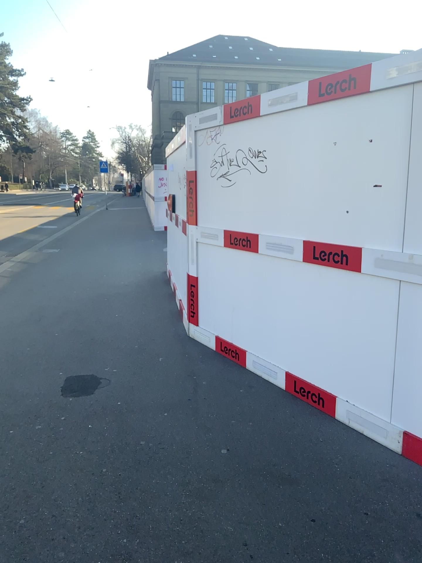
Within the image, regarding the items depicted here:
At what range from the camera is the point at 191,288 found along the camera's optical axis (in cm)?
458

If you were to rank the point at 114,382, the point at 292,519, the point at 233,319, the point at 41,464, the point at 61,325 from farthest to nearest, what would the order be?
the point at 61,325 → the point at 233,319 → the point at 114,382 → the point at 41,464 → the point at 292,519

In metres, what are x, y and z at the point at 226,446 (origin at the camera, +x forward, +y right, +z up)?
(2.73, 0.09, -0.99)

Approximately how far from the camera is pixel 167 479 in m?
2.43

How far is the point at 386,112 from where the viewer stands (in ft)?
8.14

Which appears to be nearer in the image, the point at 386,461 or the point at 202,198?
the point at 386,461

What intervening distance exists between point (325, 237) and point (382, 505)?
1.55 m

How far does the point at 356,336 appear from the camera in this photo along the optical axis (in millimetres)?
2852

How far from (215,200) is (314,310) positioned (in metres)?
1.42

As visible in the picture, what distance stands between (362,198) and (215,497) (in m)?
1.78

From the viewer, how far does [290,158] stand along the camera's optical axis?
3180 mm

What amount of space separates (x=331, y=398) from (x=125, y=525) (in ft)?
5.10

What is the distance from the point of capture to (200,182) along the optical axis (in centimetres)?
421

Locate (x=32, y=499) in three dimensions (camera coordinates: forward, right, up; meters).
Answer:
(2.27, -0.86, -1.08)

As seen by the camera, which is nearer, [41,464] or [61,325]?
[41,464]

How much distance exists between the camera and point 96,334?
15.1ft

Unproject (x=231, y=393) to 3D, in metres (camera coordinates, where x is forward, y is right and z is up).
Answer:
(3.45, 0.15, -0.87)

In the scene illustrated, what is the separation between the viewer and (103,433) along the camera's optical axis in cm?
286

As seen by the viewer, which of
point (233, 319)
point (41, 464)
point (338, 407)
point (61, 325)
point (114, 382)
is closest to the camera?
point (41, 464)

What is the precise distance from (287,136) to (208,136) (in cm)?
103

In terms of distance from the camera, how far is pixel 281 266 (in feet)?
11.2

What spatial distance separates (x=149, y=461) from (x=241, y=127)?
2.49 metres

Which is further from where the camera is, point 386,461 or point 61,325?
point 61,325
